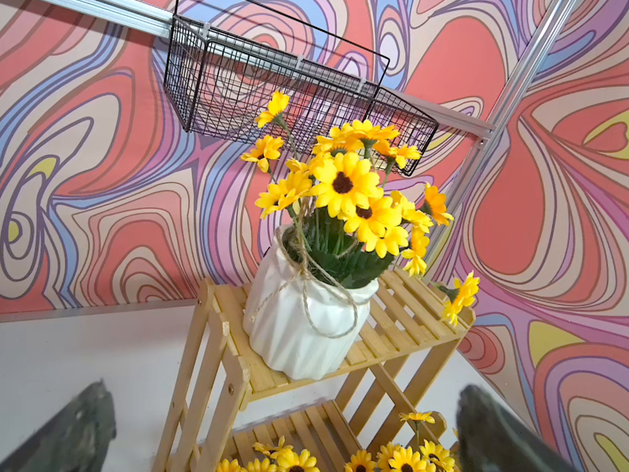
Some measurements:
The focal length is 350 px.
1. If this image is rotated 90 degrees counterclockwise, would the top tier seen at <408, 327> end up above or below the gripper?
above
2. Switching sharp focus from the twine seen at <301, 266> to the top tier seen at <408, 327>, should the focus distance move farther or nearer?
farther
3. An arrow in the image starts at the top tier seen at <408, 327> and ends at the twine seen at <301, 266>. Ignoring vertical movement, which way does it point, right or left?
left
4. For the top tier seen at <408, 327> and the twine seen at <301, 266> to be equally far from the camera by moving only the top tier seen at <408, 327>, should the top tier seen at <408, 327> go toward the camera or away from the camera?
toward the camera
